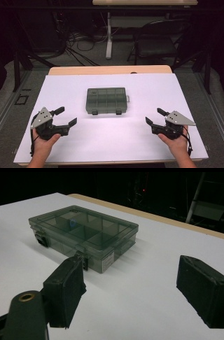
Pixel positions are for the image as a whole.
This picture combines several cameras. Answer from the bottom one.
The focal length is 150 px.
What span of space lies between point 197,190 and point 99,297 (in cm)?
156.5

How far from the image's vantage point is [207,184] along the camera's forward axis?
4.714 feet

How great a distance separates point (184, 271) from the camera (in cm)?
8.9

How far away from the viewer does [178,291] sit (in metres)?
0.24

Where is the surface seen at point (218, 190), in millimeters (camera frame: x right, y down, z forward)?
(1031, -632, 1420)

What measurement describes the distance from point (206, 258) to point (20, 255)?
376 millimetres

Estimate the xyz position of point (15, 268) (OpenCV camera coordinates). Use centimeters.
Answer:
(-17.3, 2.2, 27.7)

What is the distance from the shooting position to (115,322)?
197mm

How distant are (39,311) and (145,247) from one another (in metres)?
0.30

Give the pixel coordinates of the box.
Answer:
(83,235)

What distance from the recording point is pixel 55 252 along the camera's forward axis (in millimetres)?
317

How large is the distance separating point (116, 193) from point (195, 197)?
86.7 centimetres

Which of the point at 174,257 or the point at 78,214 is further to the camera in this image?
the point at 78,214

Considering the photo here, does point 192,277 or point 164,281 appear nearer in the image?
point 192,277

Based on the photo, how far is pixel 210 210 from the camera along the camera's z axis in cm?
143.7

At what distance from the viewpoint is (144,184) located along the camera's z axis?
186.1 cm

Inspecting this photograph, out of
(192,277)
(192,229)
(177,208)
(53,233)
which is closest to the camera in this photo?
(192,277)

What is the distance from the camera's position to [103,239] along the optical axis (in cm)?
29.7
